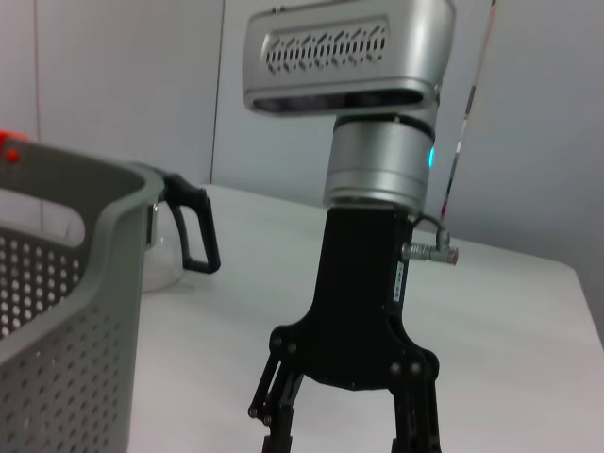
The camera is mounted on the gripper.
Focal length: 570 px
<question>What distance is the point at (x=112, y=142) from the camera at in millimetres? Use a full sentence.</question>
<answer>By my estimate, the point at (x=112, y=142) is 708 mm from the camera.</answer>
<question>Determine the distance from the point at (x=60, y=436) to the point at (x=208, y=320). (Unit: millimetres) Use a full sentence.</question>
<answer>The distance from the point at (x=60, y=436) to the point at (x=208, y=320) is 282 mm.</answer>
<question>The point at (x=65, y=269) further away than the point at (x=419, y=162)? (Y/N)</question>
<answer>Y</answer>
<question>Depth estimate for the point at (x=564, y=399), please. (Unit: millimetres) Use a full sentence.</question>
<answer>The range from the camera to the point at (x=564, y=399) is 520 mm.</answer>
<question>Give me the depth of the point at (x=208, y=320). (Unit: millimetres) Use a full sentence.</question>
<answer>Looking through the camera, the point at (x=208, y=320) is about 562 mm away.</answer>
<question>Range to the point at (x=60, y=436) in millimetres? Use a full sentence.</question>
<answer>Seen from the camera, the point at (x=60, y=436) lies at a depth of 282 mm.</answer>
